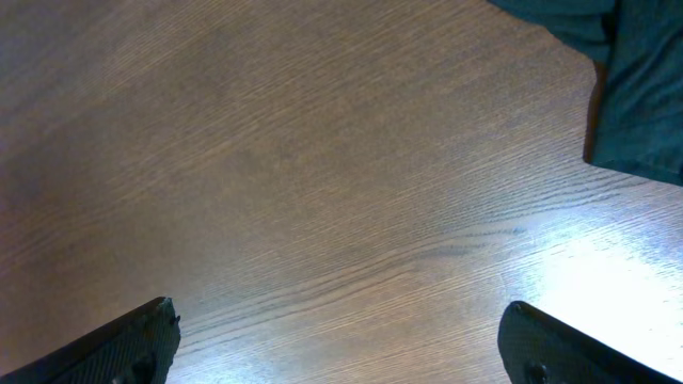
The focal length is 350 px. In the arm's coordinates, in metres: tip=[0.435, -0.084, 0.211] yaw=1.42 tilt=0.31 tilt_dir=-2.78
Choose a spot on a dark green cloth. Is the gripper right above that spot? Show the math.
Dark green cloth: at (624, 31)
Where the gripper would land: (377, 191)
Offset right in the image ≈ 0.172 m
Offset up in the image ≈ 0.123 m
Image right, in the arm's axes = (cos(yaw), sin(yaw)) = (cos(1.42), sin(1.42)) = (0.150, 0.989)
Image up, in the arm's axes = (-sin(yaw), cos(yaw)) = (-0.989, 0.150)
Move = offset right × image right + offset up × image up = 0.172 × (0.150, 0.989) + 0.123 × (-0.989, 0.150) = (-0.096, 0.189) m
Goal = tip + move = (0.435, -0.084) + (-0.096, 0.189) = (0.339, 0.105) m
Length of the move = √((-0.096)² + 0.189²) = 0.212 m
Lined up (within 0.02 m)? 0.212 ≥ 0.02, so no
